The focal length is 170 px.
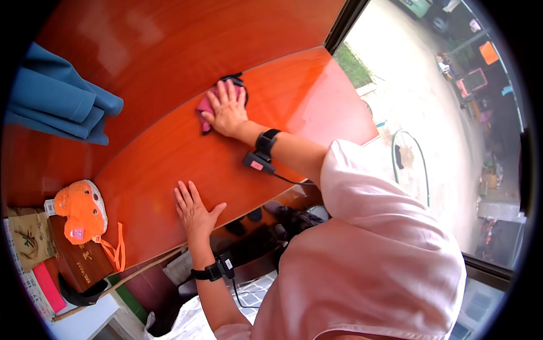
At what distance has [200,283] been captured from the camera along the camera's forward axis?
0.948 feet

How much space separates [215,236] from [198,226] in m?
0.98

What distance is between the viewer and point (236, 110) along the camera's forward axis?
400 millimetres

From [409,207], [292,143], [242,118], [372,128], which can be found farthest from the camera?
[372,128]

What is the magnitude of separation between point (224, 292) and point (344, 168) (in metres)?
0.32

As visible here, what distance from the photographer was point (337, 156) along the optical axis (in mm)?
257

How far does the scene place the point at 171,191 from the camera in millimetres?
423

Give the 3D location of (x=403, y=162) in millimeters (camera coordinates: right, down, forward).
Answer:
(1640, -110, 1605)

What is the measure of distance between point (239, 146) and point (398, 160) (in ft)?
6.45

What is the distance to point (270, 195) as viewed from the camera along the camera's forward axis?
19.54 inches

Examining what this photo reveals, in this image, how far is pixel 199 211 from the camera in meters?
0.37

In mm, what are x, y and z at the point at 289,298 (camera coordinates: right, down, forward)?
(37, 201, 223)

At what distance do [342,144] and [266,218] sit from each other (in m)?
1.10

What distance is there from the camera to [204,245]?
1.062 feet

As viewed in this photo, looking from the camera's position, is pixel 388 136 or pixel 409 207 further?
pixel 388 136

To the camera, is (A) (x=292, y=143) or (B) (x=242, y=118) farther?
(B) (x=242, y=118)

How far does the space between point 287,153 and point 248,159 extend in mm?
92

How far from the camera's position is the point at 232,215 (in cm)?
44.9

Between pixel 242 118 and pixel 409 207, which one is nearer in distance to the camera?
pixel 409 207

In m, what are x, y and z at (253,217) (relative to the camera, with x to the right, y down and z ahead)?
(-0.098, 0.341, 1.269)

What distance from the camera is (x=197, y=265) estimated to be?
30.5 centimetres

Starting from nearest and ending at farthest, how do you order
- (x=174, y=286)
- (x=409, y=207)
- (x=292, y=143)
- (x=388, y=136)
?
(x=409, y=207), (x=292, y=143), (x=174, y=286), (x=388, y=136)

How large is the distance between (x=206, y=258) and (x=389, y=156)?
1.98 m
